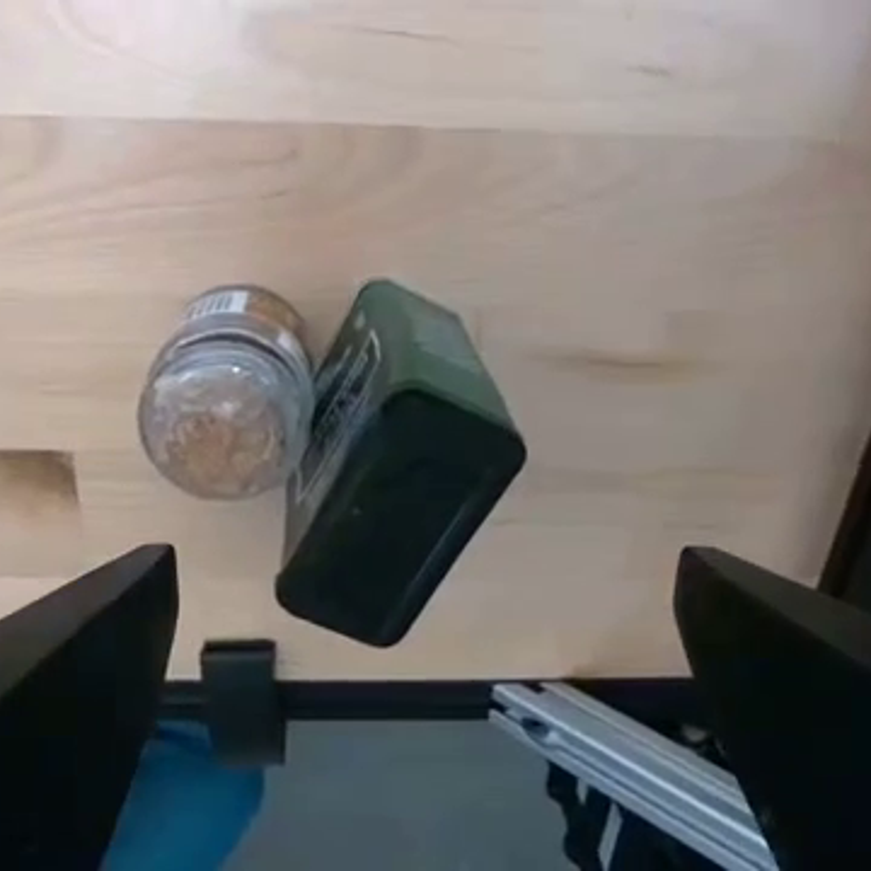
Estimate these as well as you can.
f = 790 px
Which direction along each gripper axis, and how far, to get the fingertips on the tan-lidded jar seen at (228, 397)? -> left by 3.7 cm, then up by 0.4 cm, then forward by 6.7 cm
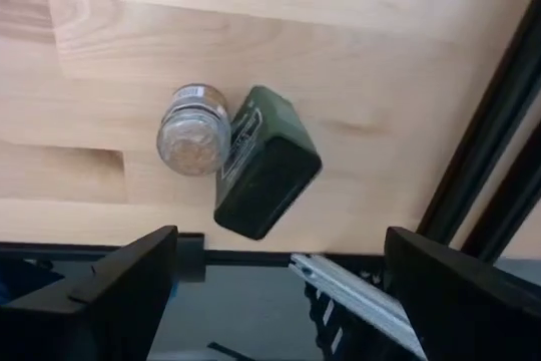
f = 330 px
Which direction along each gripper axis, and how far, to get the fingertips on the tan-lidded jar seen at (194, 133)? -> left by 3.9 cm, then up by 2.1 cm, then forward by 6.7 cm
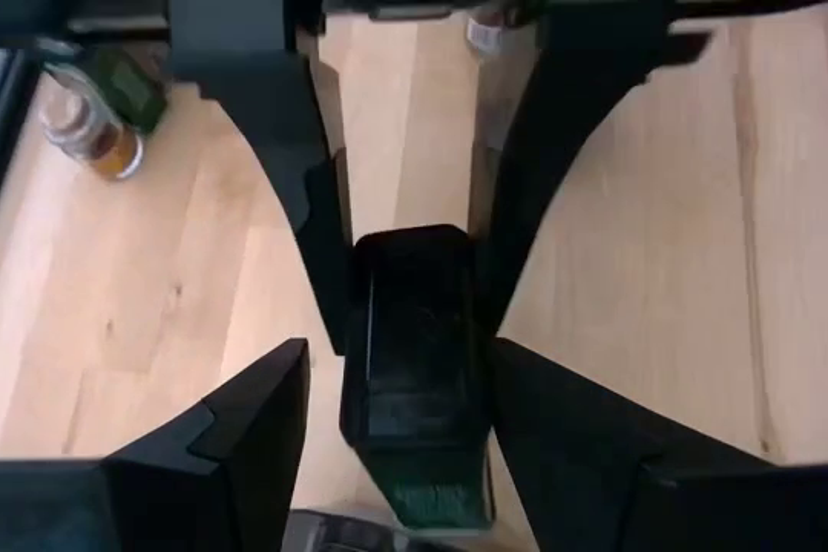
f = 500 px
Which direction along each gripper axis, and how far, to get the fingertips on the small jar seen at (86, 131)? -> left by 17.5 cm, then up by 3.8 cm, then forward by 22.6 cm
